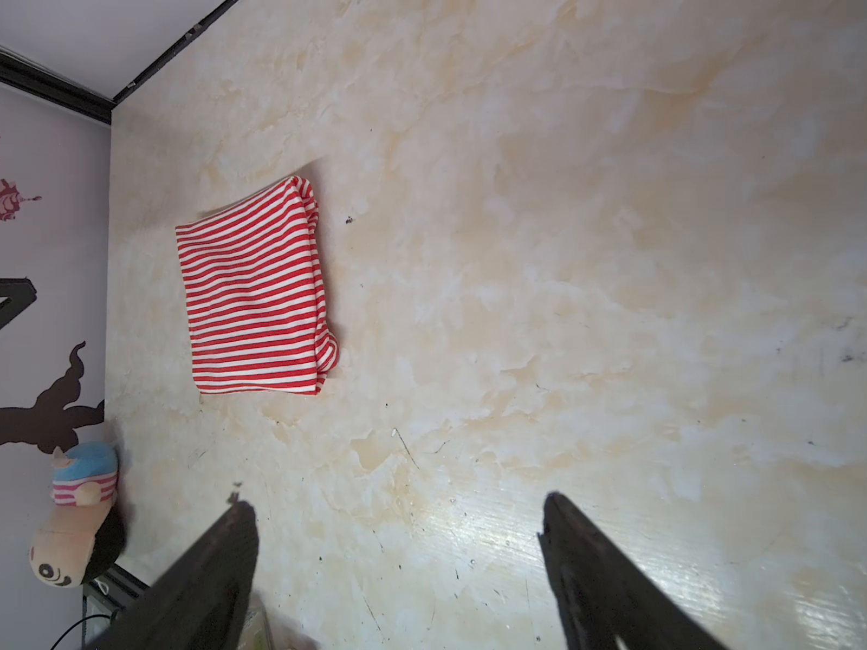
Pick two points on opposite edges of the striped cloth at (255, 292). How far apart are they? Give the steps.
Physical span ≈ 18.4 cm
Edge pixels: (242, 201), (269, 389)
Span in pixels = √((269 - 242)² + (389 - 201)²) = 190 px
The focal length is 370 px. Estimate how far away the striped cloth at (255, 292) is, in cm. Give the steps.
Depth = focal length × physical span / span in pixels = 370 × 18.4 / 190 = 35.8 cm
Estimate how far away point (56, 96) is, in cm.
61.4
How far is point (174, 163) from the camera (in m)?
0.514
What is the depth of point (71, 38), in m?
0.542
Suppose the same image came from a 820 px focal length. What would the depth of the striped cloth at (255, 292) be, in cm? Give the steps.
Depth = focal length × physical span / span in pixels = 820 × 18.4 / 190 = 79.4 cm
